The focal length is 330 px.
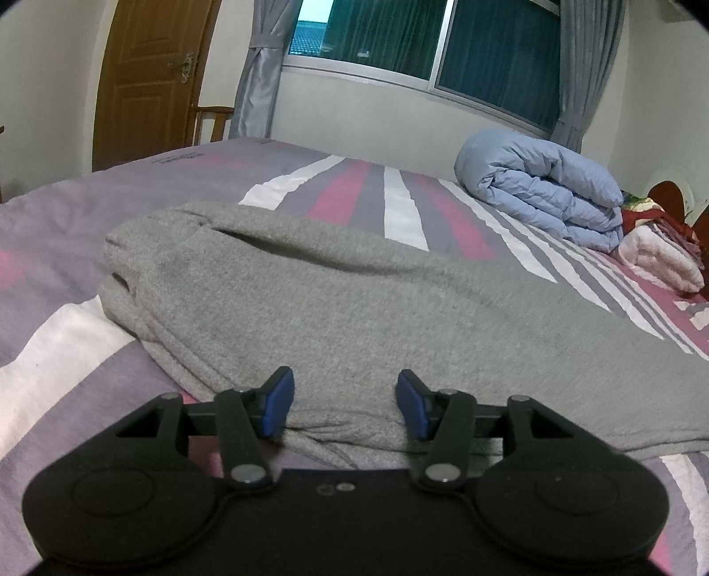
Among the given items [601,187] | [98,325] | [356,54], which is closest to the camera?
[98,325]

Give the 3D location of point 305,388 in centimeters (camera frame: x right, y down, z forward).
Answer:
(-1.9, 3.8, 14.0)

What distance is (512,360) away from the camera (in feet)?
0.597

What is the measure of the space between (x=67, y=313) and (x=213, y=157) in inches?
24.38

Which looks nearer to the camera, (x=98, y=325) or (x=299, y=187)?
(x=98, y=325)

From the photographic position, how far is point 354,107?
4.759ft

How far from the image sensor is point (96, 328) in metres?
0.147

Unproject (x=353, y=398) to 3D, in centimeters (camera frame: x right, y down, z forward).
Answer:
(0.2, 4.3, 14.0)

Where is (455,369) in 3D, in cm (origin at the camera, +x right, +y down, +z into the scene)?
(5.8, 3.7, 16.8)

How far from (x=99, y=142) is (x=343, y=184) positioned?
192.8 cm

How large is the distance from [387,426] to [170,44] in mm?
2069

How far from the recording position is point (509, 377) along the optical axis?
0.170 m

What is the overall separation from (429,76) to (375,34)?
0.369 m

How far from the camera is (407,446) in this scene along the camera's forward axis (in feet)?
0.411

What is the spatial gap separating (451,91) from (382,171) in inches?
38.00

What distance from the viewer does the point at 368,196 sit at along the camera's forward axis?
559mm

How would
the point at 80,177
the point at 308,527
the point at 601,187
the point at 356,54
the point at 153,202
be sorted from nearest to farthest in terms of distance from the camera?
the point at 308,527 → the point at 153,202 → the point at 80,177 → the point at 601,187 → the point at 356,54

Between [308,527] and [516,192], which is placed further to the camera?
[516,192]

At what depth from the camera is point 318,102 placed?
56.69 inches

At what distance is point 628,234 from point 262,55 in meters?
1.694

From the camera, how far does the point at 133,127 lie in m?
1.424

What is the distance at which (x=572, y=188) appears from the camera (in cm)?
75.6

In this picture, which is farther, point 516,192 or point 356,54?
point 356,54
